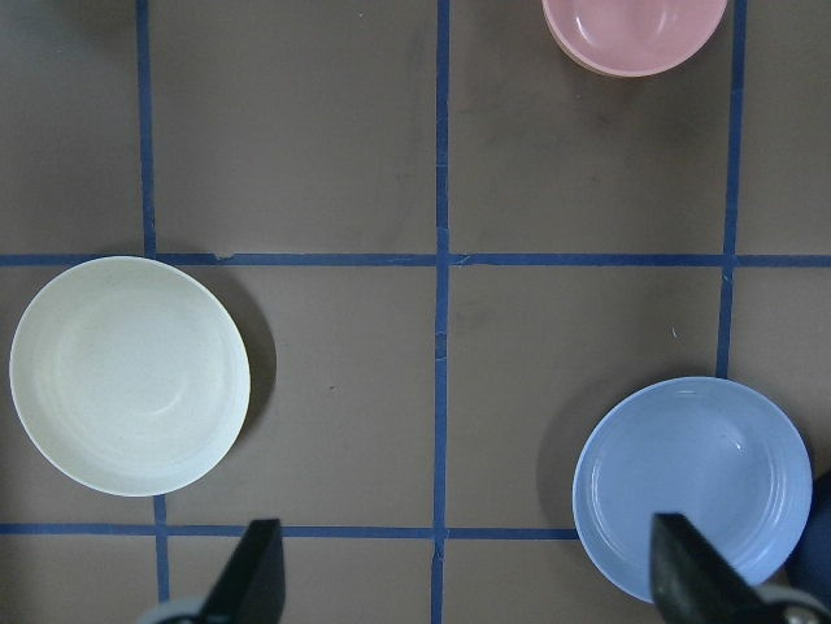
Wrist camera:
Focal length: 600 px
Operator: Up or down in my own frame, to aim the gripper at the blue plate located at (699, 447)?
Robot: down
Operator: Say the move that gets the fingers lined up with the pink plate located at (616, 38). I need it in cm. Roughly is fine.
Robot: 14 to the right, then 24 up
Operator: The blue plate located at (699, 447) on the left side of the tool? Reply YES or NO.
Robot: NO.
